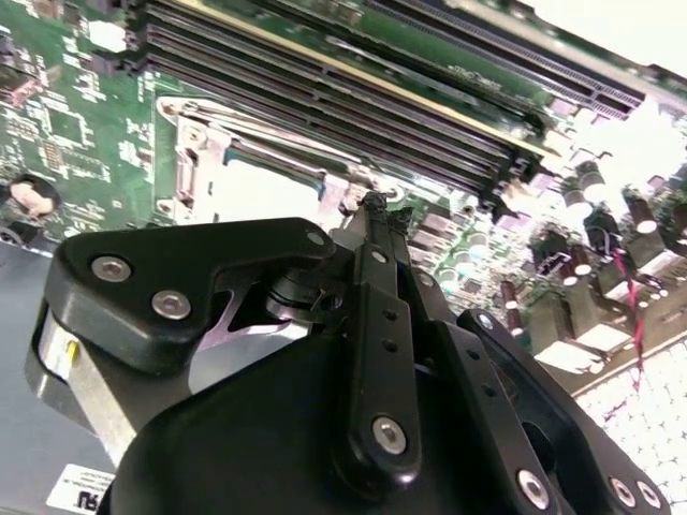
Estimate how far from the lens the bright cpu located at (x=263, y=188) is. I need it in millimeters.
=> ~177 mm.
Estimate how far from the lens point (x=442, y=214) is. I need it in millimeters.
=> ~175 mm.
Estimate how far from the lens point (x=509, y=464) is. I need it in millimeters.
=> ~66 mm.
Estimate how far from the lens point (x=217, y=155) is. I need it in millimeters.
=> ~170 mm.
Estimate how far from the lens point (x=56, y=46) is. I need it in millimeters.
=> ~155 mm.
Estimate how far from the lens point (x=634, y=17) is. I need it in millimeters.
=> ~61 mm.
